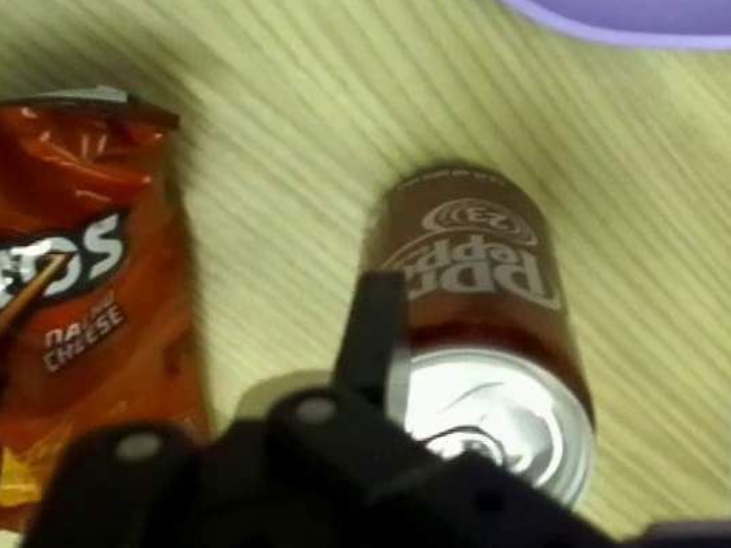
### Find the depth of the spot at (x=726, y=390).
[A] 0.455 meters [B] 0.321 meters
[B]

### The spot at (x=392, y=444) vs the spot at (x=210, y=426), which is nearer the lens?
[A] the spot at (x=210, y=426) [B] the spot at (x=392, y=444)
[B]

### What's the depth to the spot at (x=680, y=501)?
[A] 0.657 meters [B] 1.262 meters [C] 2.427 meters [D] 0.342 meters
[D]

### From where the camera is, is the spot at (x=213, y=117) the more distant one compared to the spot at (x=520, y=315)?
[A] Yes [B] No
[A]

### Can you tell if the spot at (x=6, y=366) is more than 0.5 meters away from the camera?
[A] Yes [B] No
[B]

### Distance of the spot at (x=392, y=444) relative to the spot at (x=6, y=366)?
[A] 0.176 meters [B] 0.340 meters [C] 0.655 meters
[A]

